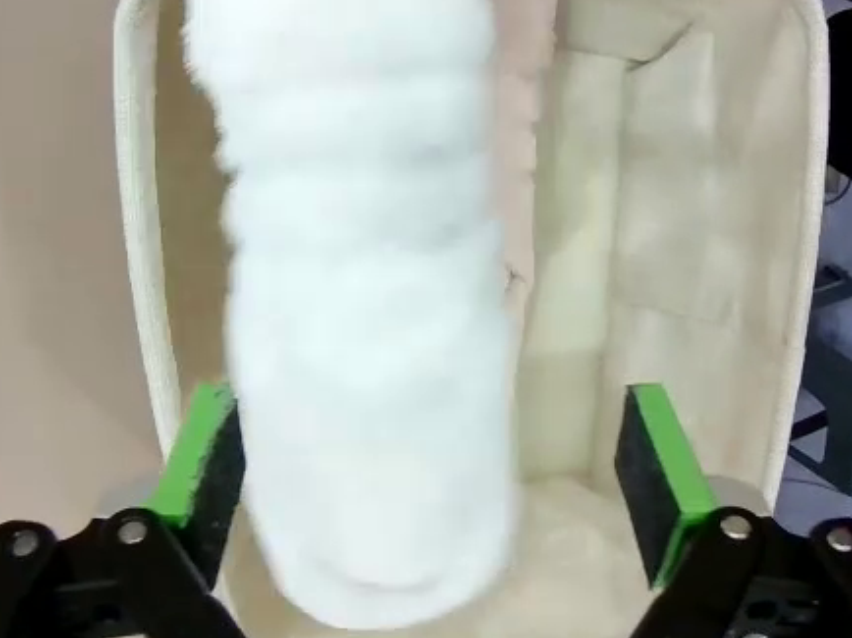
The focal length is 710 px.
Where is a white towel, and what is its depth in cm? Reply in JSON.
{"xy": [366, 301], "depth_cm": 17.1}
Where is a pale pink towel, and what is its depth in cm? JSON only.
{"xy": [525, 24], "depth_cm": 22.5}
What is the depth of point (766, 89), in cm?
24.4
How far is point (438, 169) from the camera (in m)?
0.168
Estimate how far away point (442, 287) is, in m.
0.175
